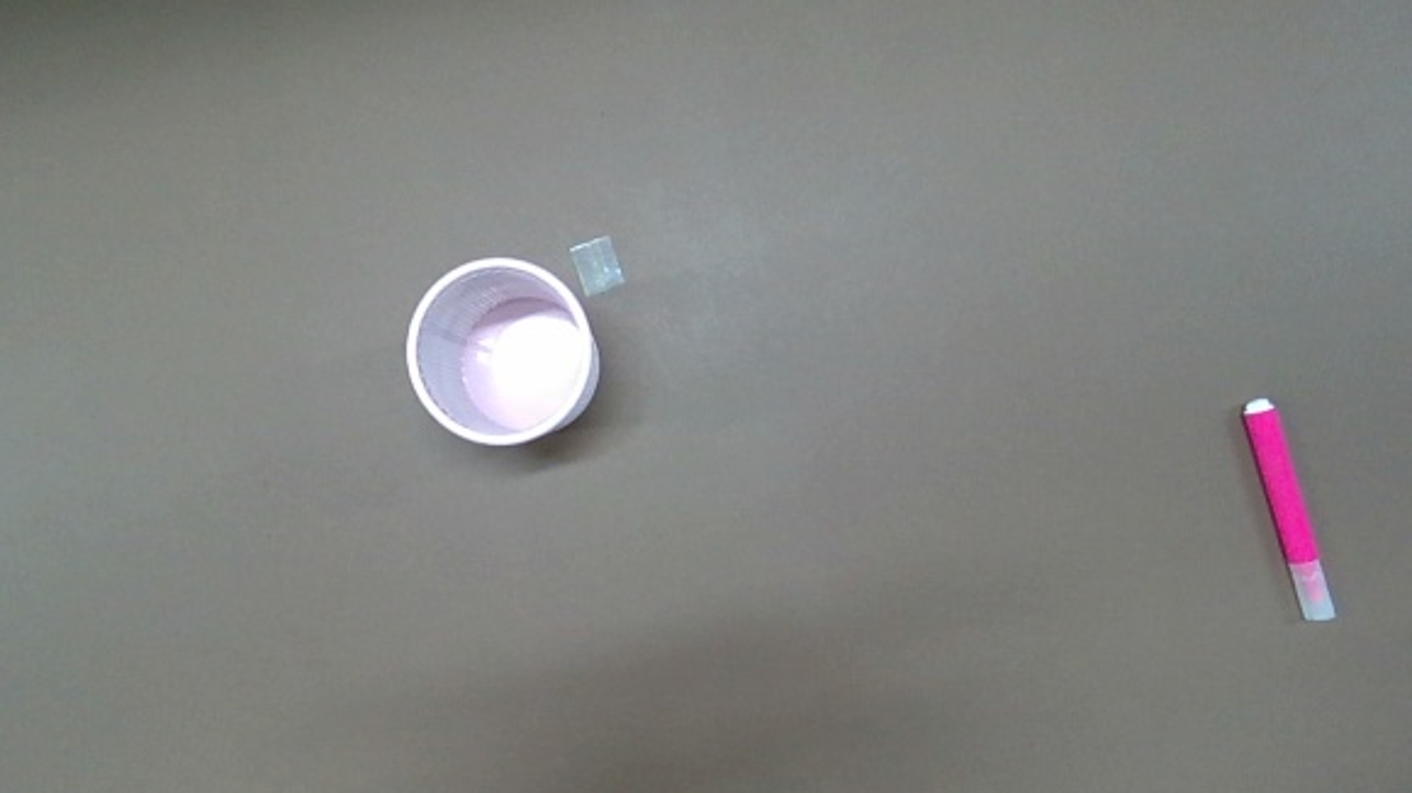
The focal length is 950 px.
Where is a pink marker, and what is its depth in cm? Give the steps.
Position in the image: (1262, 424)
Endpoints: (1256, 399), (1320, 619)
Span in pixels = sqrt((1320 - 1256)^2 + (619 - 399)^2) = 229 px
Actual span ≈ 13.4 cm
Distance = focal length * actual span / span in pixels = 950 * 13.4 / 229 = 55.6 cm
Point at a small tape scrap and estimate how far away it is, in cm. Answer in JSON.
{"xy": [597, 266], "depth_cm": 54.5}
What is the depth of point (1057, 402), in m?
0.541
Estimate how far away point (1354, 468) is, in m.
0.537
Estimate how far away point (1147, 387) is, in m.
0.539
